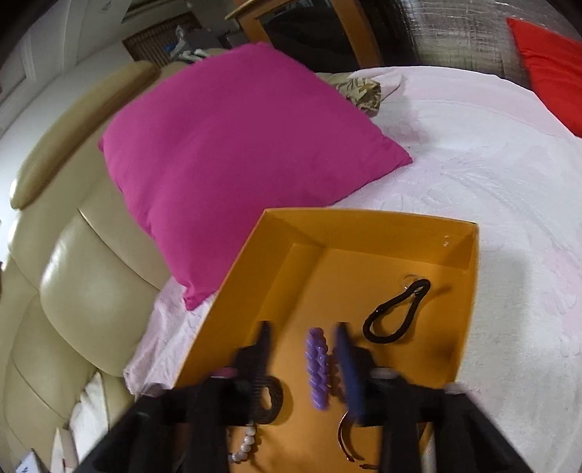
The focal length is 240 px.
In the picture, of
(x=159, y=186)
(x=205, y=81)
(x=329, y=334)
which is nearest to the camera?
(x=329, y=334)

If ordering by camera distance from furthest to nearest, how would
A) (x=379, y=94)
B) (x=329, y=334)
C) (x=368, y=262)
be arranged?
(x=379, y=94) > (x=368, y=262) > (x=329, y=334)

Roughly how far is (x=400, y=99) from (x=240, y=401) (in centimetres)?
48.3

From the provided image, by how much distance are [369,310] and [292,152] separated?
196mm

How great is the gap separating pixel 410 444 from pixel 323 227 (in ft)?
0.656

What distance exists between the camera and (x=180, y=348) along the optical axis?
0.917 feet

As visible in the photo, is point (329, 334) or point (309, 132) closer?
point (329, 334)

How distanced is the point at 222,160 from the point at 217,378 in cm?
23.8

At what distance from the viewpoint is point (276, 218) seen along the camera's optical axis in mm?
251

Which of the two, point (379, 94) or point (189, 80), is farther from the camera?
point (379, 94)

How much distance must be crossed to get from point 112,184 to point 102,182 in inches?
1.37

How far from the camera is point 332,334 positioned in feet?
0.637

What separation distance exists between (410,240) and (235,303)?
0.172 metres

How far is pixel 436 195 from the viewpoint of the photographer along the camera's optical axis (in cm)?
25.0

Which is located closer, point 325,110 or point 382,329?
point 382,329

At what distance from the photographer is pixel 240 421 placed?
63 millimetres

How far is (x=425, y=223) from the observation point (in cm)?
15.5

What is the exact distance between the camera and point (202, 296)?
30.7cm

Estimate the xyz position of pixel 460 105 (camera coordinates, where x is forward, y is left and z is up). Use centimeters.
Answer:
(29.8, -28.9, 24.2)

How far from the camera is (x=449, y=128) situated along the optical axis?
322 mm

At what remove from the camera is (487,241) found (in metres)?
0.179

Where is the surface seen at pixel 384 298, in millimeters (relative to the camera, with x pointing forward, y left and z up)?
(191, -81, -52)

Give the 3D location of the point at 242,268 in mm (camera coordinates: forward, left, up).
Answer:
(230, 47, -31)
